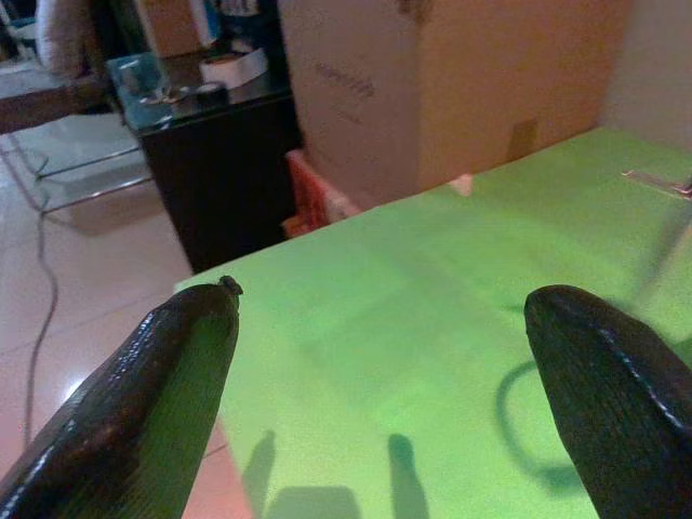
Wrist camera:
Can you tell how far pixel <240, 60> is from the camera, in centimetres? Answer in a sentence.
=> The distance between the lens and pixel <240, 60> is 86.4 centimetres.
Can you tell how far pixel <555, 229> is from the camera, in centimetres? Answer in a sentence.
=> The distance between the lens and pixel <555, 229> is 46.8 centimetres.
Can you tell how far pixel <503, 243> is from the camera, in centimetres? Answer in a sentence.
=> The distance between the lens and pixel <503, 243> is 45.6 centimetres.
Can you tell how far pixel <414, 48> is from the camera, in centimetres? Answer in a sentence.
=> The distance between the lens and pixel <414, 48> is 44.2 centimetres.
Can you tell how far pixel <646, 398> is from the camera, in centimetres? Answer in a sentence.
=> The distance between the lens and pixel <646, 398> is 6.5 centimetres.
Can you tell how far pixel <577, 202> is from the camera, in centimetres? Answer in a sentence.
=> The distance between the lens and pixel <577, 202> is 50.6 centimetres.
